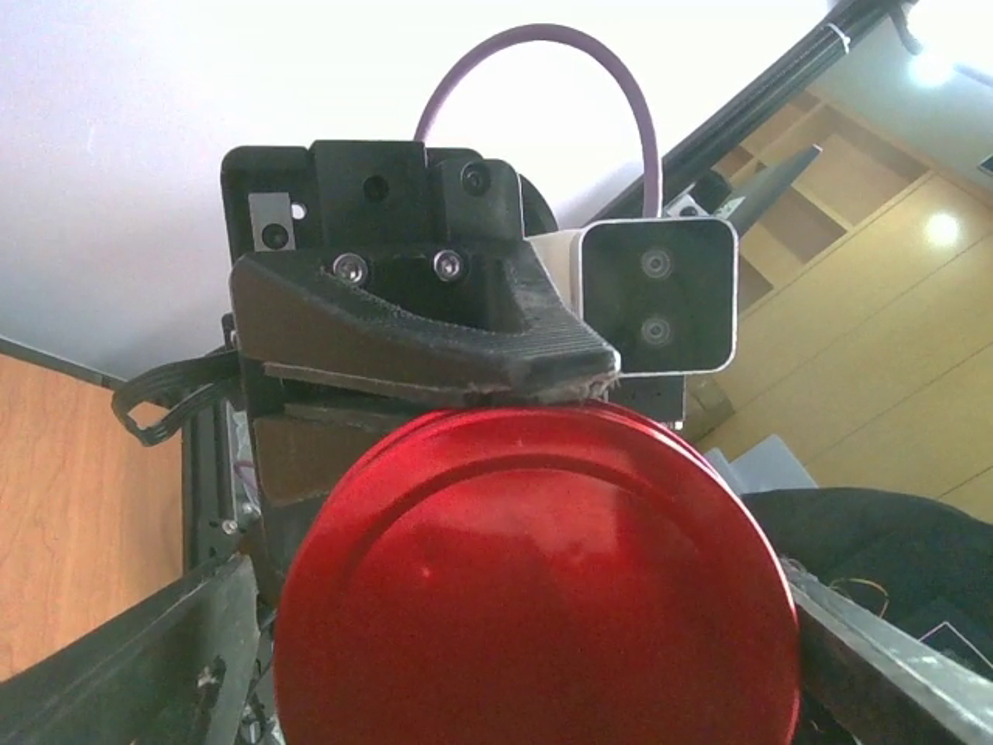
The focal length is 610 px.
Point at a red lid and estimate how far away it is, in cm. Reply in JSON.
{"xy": [518, 575], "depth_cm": 7.1}
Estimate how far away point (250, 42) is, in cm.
53.2
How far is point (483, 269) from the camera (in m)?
0.130
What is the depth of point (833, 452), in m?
2.662
